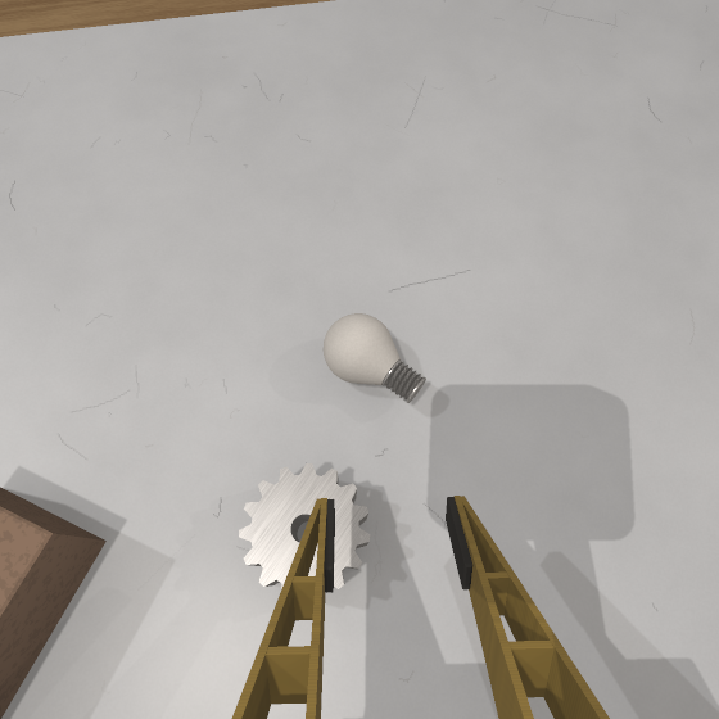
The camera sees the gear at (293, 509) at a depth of 17.5 cm.
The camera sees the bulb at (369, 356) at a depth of 19.5 cm.
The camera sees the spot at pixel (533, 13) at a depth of 29.5 cm.
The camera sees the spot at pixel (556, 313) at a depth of 22.9 cm.
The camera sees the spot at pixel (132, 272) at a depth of 23.2 cm.
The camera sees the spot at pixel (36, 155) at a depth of 25.4 cm.
